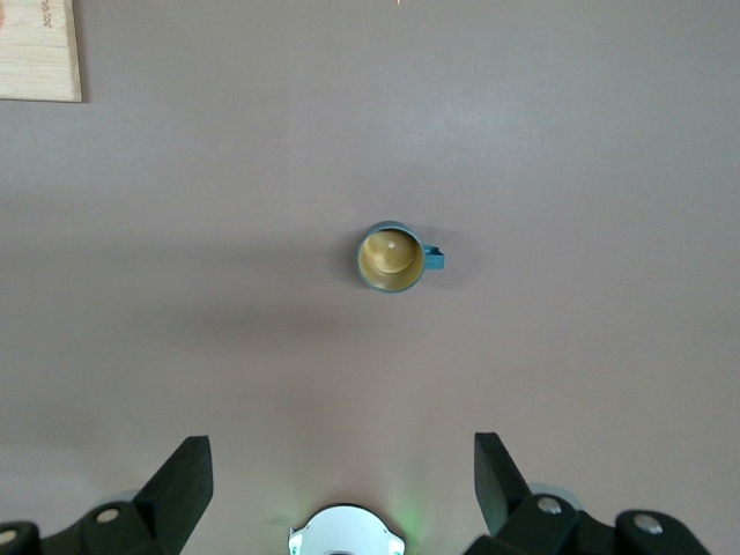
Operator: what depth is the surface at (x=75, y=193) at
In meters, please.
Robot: That's 0.622 m.
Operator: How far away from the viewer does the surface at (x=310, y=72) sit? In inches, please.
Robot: Roughly 22.7 in from the viewpoint.
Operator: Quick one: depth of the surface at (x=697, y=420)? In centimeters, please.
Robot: Roughly 66.2 cm.
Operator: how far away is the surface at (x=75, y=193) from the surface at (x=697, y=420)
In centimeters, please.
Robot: approx 96.2 cm
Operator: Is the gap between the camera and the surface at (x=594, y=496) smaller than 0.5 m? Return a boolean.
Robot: False
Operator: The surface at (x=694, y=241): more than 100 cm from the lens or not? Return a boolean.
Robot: False
